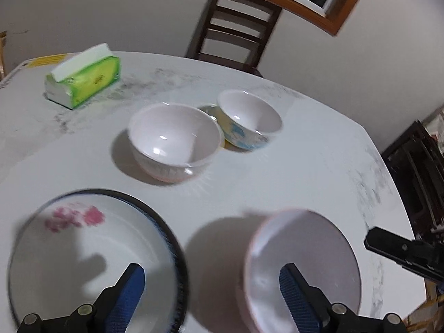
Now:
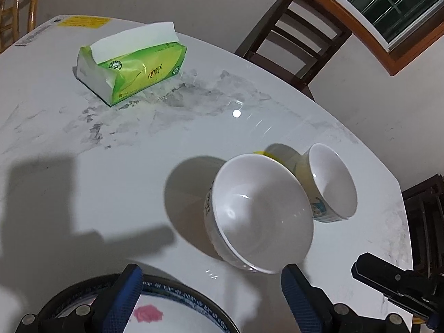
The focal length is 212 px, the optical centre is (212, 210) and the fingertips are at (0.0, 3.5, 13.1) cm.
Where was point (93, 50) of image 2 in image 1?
[53, 74]
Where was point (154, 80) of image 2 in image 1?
[100, 85]
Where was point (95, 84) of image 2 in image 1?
[59, 98]
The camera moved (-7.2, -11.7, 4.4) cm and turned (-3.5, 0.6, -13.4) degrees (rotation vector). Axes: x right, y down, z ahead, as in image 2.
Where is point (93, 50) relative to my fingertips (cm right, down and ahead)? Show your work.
Match in image 1: (53, 74)
Lens distortion: too large to triangulate
Depth ≈ 16.2 cm
Right of the camera ≈ -13.7 cm
Down from the camera ≈ -18.3 cm
From the fingertips = (right, down, depth) − fingertips = (-13.7, -18.3, 16.2) − (0.0, 3.5, 13.1) = (-13.7, -21.8, 3.1) cm
Between the fingers? no
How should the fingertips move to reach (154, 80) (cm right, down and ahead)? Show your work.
Match in image 1: (100, 85)
Lens distortion: too large to triangulate
Depth ≈ 24.9 cm
Right of the camera ≈ -8.2 cm
Down from the camera ≈ -18.2 cm
From the fingertips = (right, down, depth) − fingertips = (-8.2, -18.2, 24.9) − (0.0, 3.5, 13.1) = (-8.2, -21.7, 11.8) cm
Between the fingers? no
